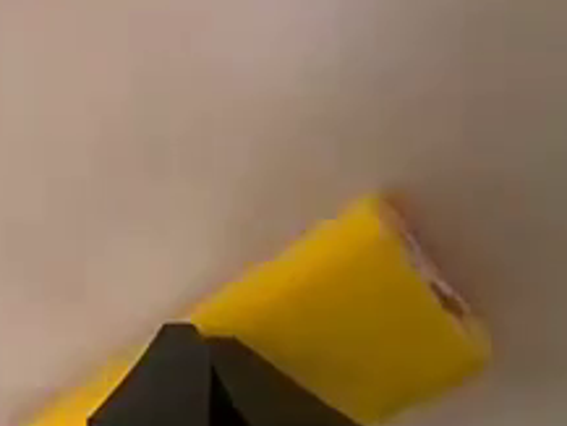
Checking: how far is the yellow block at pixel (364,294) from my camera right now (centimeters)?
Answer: The depth is 10.4cm.
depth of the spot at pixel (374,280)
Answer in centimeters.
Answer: It's 10.4cm away.
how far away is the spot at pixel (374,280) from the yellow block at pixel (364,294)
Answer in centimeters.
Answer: Roughly 0.2cm in a straight line.
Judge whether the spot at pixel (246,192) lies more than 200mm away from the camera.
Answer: no
